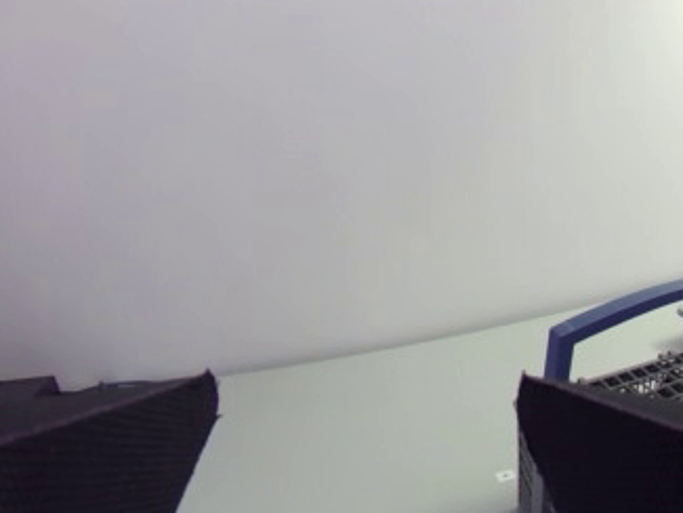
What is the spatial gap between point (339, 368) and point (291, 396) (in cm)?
9.9

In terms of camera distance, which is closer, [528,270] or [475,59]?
[475,59]

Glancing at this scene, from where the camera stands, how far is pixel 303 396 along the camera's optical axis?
2.198 ft

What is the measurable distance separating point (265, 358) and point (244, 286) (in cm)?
12.9

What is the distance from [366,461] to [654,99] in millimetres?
809

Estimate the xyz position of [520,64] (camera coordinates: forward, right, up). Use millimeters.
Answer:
(707, 293, 322)

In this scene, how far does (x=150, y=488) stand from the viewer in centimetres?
8.1

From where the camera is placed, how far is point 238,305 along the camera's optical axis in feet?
2.503

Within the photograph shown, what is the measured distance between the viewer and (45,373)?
766mm

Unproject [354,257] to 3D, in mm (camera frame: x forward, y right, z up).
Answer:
(759, 20, -2)

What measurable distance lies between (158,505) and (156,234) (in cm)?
70.3

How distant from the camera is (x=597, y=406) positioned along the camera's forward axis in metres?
0.077

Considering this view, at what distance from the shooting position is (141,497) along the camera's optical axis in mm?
78

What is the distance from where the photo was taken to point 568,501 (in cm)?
8.5

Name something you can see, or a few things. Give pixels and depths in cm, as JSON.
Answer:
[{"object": "basket", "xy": [671, 377], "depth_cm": 31.7}]

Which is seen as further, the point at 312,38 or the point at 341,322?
the point at 341,322

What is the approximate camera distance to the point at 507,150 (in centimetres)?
73.7

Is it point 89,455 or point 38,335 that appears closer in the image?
point 89,455
